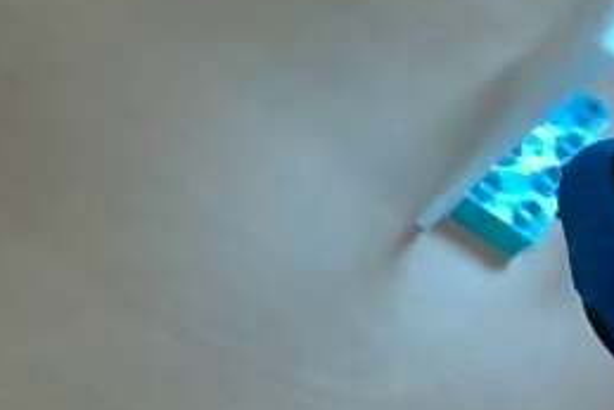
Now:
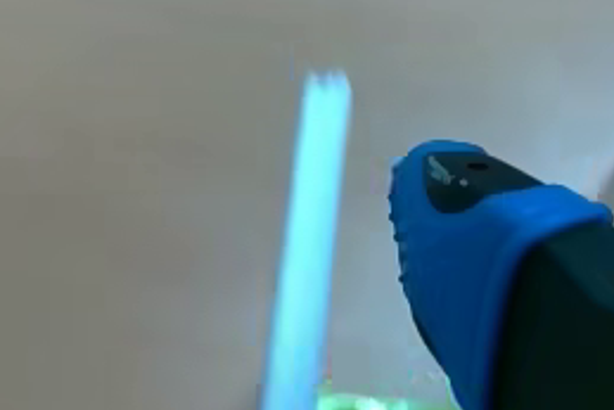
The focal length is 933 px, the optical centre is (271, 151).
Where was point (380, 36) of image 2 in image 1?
out of view
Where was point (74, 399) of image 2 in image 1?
[213, 80]
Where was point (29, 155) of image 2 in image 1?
out of view
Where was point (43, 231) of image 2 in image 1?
out of view
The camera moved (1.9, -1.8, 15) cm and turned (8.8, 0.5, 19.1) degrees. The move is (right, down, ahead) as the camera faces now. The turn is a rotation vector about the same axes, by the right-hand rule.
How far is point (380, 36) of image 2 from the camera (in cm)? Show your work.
In image 1: out of view, so can't triangulate
Depth by eye ≈ 24.5 cm
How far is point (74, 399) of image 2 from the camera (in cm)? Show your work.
In image 1: (213, 80)
Lens distortion: small
Without the rotation = (213, 80) rotated by (-8.8, -0.5, -19.1) degrees = (209, 245)
Parallax in y = 245 − 399 = -154 px
Pixels from centre = 245 − 151 = 94 px
Depth = (focal length × move down − pixels from centre × move ahead) ÷ parallax = (933 × (-1.8) − 94 × 15) ÷ (-154) = (-1679.4 − 1410) ÷ (-154) = -3089.4 ÷ (-154) = 20.1 cm
